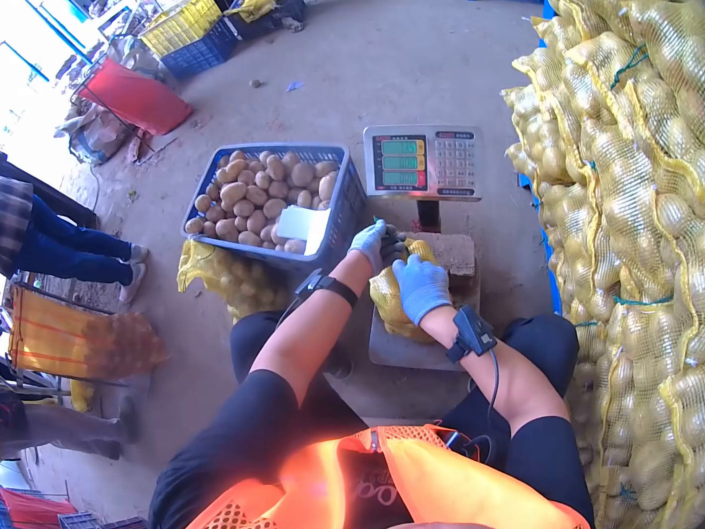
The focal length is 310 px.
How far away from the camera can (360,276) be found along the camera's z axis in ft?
1.72

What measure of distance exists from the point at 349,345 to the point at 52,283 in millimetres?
2360

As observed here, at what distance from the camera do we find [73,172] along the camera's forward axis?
1985mm

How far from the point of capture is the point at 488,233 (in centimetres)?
90.4

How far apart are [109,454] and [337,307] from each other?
1.50 meters

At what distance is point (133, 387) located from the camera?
1.03 metres

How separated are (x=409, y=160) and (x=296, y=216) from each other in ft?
1.15

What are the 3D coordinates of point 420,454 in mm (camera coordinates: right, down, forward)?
(76, 205, 277)

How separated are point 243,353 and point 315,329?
161 millimetres

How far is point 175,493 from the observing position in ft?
0.52

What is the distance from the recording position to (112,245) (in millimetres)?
1125

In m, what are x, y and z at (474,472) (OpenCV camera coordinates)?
(0.123, 0.204, 0.230)

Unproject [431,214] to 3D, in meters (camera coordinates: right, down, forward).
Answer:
(0.220, -0.137, 0.817)

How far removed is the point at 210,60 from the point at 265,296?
181.8cm

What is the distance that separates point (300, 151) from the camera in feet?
2.85

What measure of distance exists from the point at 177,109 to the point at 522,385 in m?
2.09

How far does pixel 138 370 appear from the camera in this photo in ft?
3.25

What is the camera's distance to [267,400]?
311mm

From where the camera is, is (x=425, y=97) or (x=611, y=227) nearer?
(x=611, y=227)
